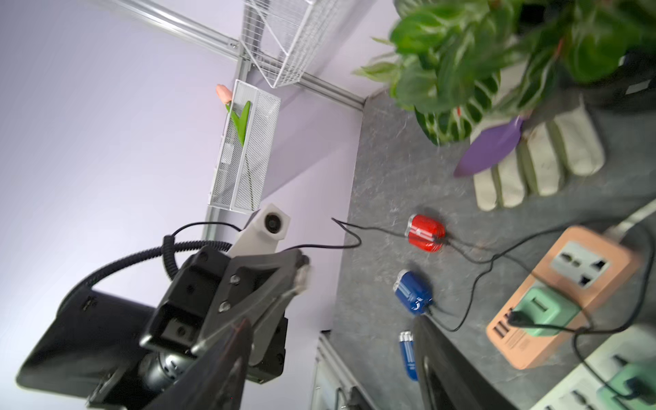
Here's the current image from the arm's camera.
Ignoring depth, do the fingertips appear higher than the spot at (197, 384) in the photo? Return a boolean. True
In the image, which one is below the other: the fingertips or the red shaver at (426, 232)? The fingertips
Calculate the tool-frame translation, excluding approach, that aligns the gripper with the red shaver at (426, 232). Right: 16.8 centimetres, then down: 14.3 centimetres
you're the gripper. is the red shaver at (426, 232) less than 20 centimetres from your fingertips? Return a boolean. False
